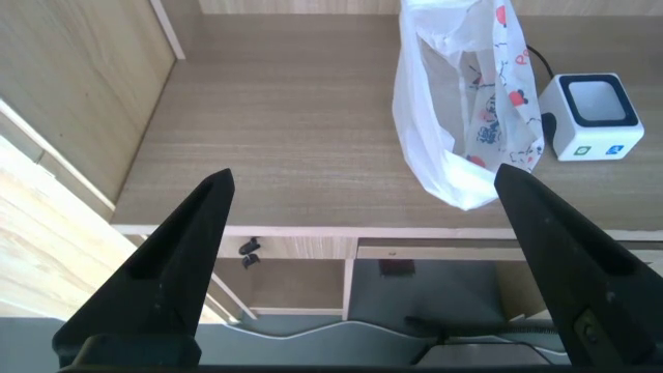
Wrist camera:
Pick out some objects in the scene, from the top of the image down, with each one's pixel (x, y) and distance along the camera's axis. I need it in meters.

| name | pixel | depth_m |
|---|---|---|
| white plastic bag | [465, 106] | 0.529 |
| white square device | [588, 116] | 0.448 |

